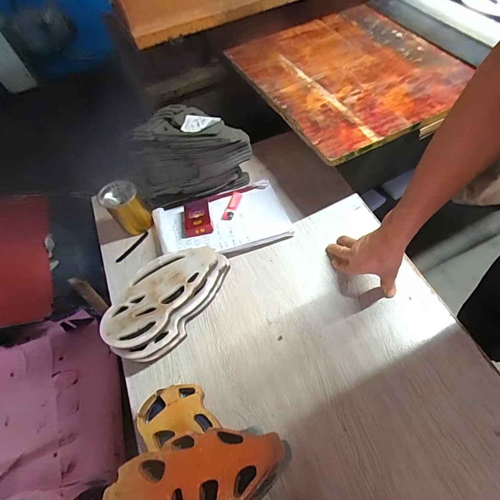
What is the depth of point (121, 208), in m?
0.649
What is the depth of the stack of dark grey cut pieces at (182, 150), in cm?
70.6
